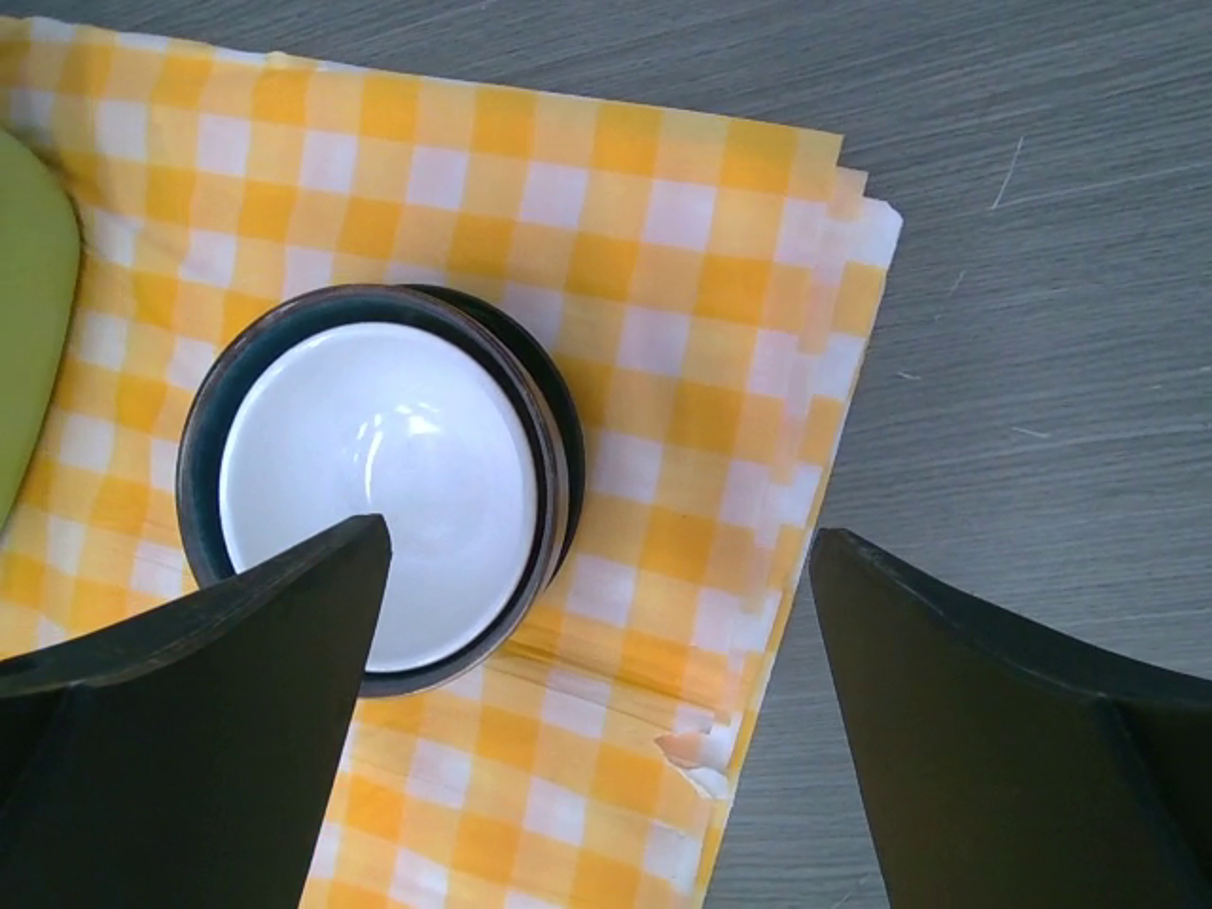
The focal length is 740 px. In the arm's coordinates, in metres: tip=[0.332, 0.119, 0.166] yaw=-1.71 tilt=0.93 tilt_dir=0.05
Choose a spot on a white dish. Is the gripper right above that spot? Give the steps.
White dish: at (372, 417)
Where the gripper would land: (690, 511)
Offset right in the picture ≈ -0.105 m
Offset up in the picture ≈ 0.034 m
Picture right, in the arm's axes = (cos(yaw), sin(yaw)) = (cos(-1.71), sin(-1.71)) = (-0.139, -0.990)
Picture up, in the arm's axes = (-sin(yaw), cos(yaw)) = (0.990, -0.139)
Move = offset right * picture right + offset up * picture up = -0.105 * (-0.139, -0.990) + 0.034 * (0.990, -0.139) = (0.048, 0.099) m
Target = tip + move = (0.332, 0.119) + (0.048, 0.099) = (0.380, 0.218) m
Length of the move = sqrt(0.048^2 + 0.099^2) = 0.110 m
Lined up (within 0.02 m)? 0.110 >= 0.02, so no
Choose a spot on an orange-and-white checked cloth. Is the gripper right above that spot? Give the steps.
Orange-and-white checked cloth: at (692, 260)
Where the gripper would land: (690, 511)
Offset right in the picture ≈ 0.000 m
Offset up in the picture ≈ 0.098 m
Picture right, in the arm's axes = (cos(yaw), sin(yaw)) = (cos(-1.71), sin(-1.71)) = (-0.139, -0.990)
Picture up, in the arm's axes = (-sin(yaw), cos(yaw)) = (0.990, -0.139)
Move = offset right * picture right + offset up * picture up = 0.000 * (-0.139, -0.990) + 0.098 * (0.990, -0.139) = (0.097, -0.014) m
Target = tip + move = (0.332, 0.119) + (0.097, -0.014) = (0.429, 0.105) m
Length of the move = sqrt(0.097^2 + (-0.014)^2) = 0.098 m
Lined up (within 0.02 m)? 0.098 >= 0.02, so no
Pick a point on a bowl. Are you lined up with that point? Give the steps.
Bowl: at (406, 402)
Where the gripper would land: (690, 511)
Offset right in the picture ≈ -0.091 m
Offset up in the picture ≈ 0.039 m
Picture right, in the arm's axes = (cos(yaw), sin(yaw)) = (cos(-1.71), sin(-1.71)) = (-0.139, -0.990)
Picture up, in the arm's axes = (-sin(yaw), cos(yaw)) = (0.990, -0.139)
Move = offset right * picture right + offset up * picture up = -0.091 * (-0.139, -0.990) + 0.039 * (0.990, -0.139) = (0.051, 0.085) m
Target = tip + move = (0.332, 0.119) + (0.051, 0.085) = (0.383, 0.204) m
Length of the move = sqrt(0.051^2 + 0.085^2) = 0.099 m
Lined up (within 0.02 m)? 0.099 >= 0.02, so no
